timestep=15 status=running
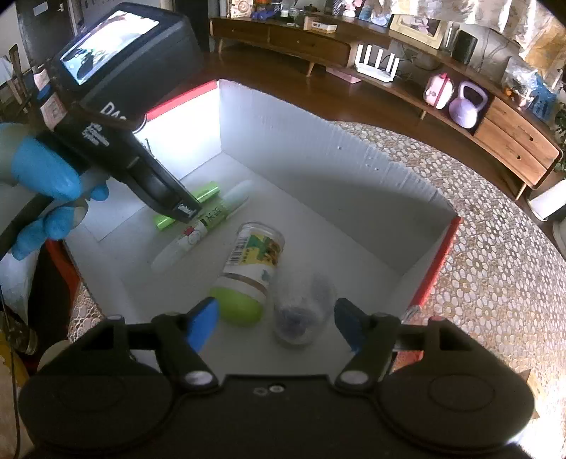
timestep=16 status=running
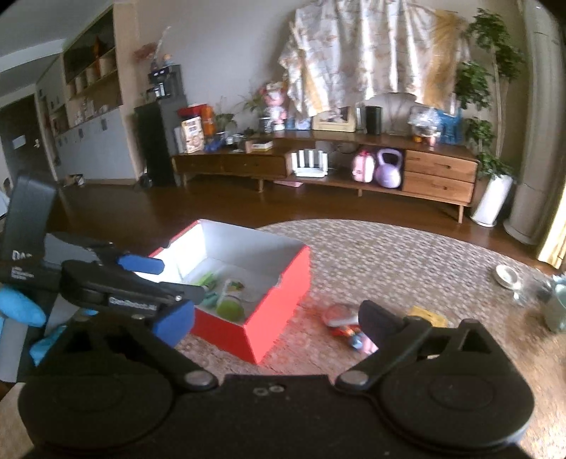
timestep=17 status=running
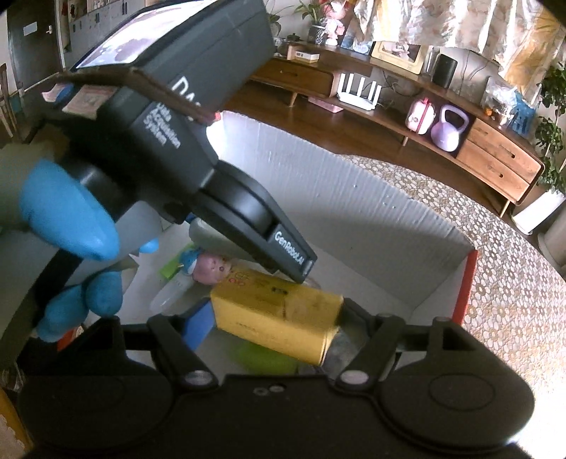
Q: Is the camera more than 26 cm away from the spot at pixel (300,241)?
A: Nope.
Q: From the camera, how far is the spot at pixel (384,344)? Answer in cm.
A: Roughly 7.2 cm.
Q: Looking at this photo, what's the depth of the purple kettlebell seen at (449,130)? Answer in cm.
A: Roughly 111.5 cm.
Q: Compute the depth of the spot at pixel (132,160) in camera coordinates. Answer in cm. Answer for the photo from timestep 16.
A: Roughly 252.1 cm.
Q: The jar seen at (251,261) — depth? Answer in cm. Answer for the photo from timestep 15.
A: Roughly 20.1 cm.
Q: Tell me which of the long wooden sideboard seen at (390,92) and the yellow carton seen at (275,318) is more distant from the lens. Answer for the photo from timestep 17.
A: The long wooden sideboard.
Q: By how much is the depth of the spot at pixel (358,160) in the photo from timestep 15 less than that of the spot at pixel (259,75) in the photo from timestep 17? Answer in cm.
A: 131.4 cm.
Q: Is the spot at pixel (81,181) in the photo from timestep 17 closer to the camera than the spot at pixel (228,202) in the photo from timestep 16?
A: Yep.
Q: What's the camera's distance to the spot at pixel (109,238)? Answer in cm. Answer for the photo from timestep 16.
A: Roughly 180.7 cm.
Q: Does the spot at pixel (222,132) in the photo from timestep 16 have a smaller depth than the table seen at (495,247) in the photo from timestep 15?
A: Nope.
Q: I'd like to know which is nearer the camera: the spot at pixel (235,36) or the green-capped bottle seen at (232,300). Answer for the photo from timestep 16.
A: The green-capped bottle seen at (232,300).
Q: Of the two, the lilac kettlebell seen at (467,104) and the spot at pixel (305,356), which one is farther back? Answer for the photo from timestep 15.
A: The lilac kettlebell seen at (467,104).
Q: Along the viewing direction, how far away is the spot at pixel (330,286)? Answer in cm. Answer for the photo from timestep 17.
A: Roughly 25.2 cm.
